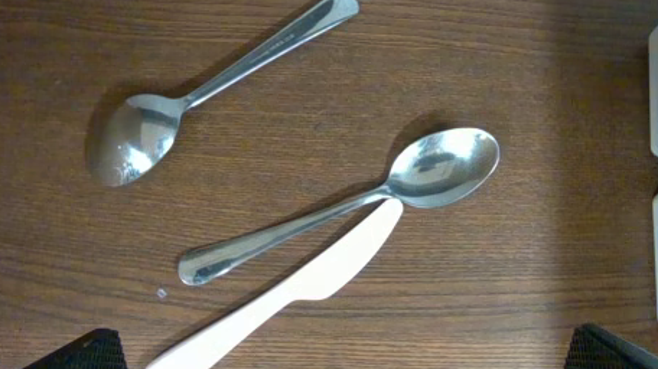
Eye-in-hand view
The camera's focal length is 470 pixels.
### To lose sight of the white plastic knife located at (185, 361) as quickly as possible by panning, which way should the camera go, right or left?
Right.

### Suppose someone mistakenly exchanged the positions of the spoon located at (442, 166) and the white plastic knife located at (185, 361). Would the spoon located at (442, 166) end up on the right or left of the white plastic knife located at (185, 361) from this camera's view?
Left.

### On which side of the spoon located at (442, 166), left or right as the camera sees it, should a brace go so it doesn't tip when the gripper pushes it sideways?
Right.

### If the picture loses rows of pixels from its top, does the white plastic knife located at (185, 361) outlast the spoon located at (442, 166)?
Yes.

